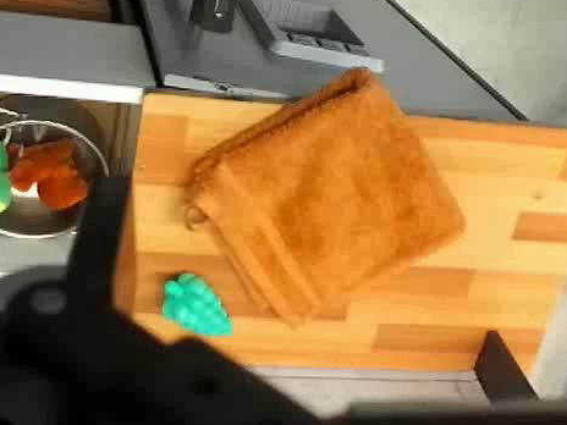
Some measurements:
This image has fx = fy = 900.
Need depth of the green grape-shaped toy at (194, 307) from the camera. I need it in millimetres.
701mm.
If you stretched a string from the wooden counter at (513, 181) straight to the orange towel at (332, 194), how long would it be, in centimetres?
16.0cm.
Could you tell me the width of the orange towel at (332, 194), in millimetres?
178mm.
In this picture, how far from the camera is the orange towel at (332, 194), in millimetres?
691mm.
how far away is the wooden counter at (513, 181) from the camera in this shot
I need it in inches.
29.0in.
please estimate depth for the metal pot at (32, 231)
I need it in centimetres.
74.7cm.
